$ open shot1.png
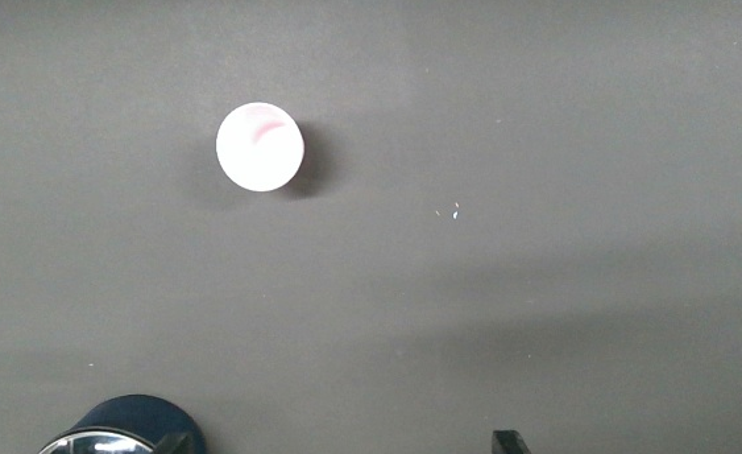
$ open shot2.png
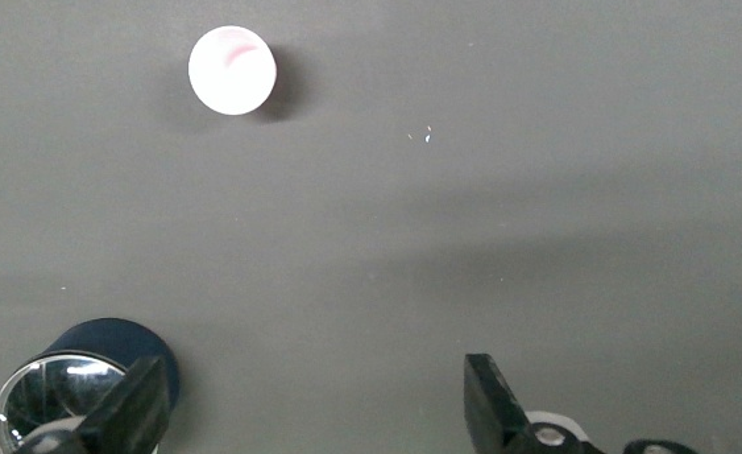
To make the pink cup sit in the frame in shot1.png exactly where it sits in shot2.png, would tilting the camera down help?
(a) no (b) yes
b
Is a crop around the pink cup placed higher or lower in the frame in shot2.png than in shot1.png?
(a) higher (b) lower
a
